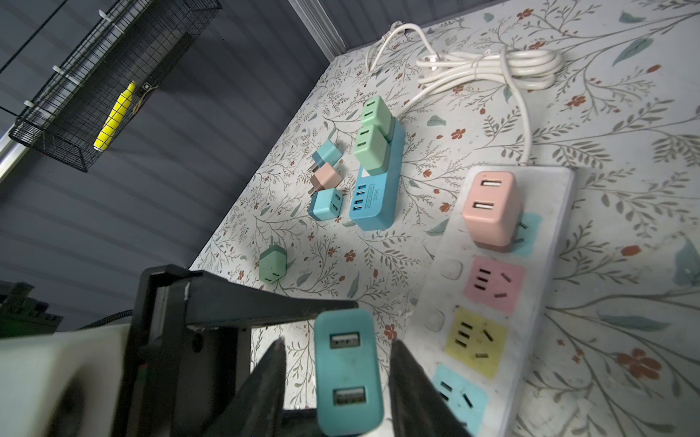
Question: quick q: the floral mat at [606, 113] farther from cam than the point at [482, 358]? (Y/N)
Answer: Y

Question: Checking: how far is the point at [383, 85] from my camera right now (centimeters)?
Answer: 48.0

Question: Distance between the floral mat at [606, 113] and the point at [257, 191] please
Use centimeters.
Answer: 59.3

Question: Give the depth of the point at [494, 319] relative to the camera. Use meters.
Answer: 0.173

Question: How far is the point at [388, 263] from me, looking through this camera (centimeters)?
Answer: 28.3

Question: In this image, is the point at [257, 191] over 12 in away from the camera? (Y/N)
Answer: Y

